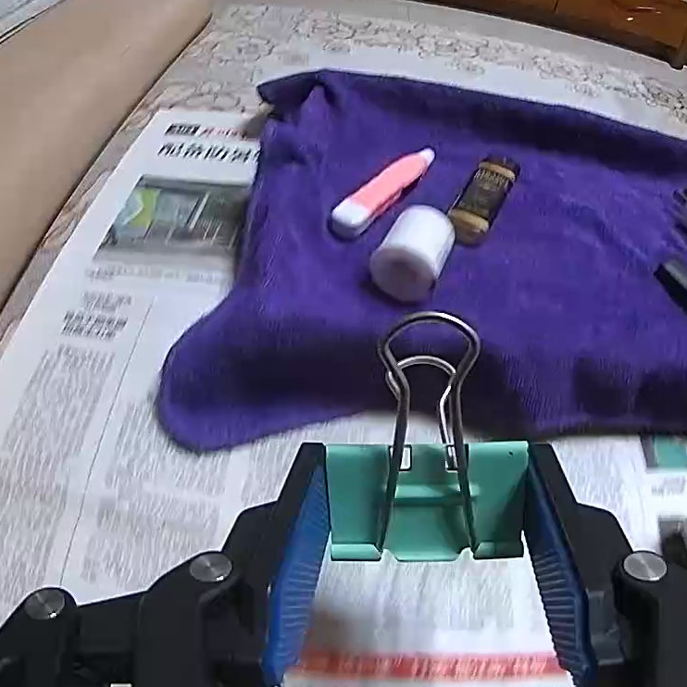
**If you rotated this photo by 180 degrees, would the teal binder clip be the higher of the two, compared with the white cap at x=410, y=259?**
yes

**Reading the image line by line, starting at the top like a page of text, which of the white cap at x=410, y=259 or the teal binder clip comes later?**
the teal binder clip

**Which side edge, left or right, would the purple towel at x=590, y=346 leave the frame through if it took the shortest horizontal path out?**
right

